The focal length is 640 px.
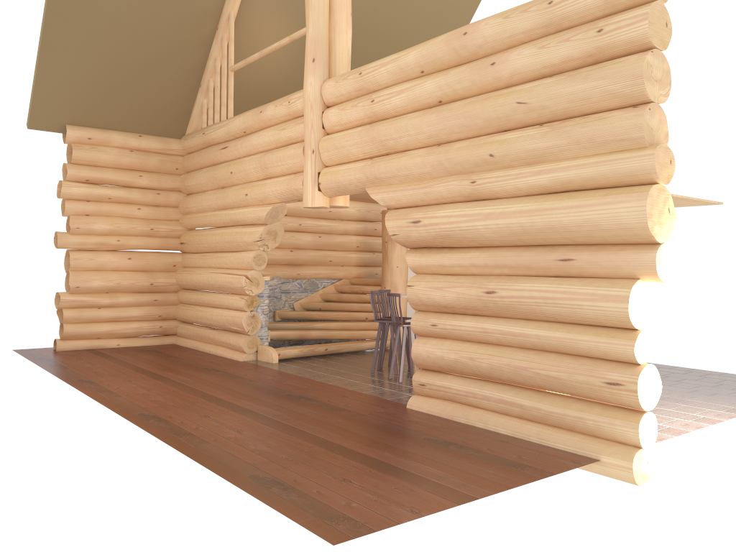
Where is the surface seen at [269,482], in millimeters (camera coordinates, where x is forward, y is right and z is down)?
(5015, -772, 1626)

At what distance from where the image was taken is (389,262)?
1329cm

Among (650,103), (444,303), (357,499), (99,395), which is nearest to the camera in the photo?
(357,499)

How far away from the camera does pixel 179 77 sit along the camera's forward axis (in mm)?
12765

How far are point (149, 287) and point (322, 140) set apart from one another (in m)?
5.96

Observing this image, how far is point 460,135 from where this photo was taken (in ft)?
24.1

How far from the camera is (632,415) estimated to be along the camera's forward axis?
563 centimetres

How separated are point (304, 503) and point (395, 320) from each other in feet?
17.1

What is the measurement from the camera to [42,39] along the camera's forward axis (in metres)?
11.1

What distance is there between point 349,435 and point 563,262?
2.74m

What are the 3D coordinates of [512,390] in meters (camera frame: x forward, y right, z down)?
(6.67, 1.52, 1.20)

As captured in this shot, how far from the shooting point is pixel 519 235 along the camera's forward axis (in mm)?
6536

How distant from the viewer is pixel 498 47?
6.95 meters

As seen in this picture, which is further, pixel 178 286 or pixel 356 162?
pixel 178 286

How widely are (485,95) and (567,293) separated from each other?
8.00ft

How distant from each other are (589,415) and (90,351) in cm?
988

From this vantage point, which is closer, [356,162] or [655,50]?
[655,50]

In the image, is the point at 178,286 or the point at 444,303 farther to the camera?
the point at 178,286

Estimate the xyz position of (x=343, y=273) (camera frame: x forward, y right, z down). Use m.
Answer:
(14.13, -0.53, -0.06)

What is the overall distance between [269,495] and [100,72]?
1001 cm

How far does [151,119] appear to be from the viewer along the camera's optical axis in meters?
13.1

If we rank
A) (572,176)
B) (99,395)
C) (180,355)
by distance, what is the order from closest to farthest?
(572,176)
(99,395)
(180,355)

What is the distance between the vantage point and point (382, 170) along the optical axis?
8.27 meters
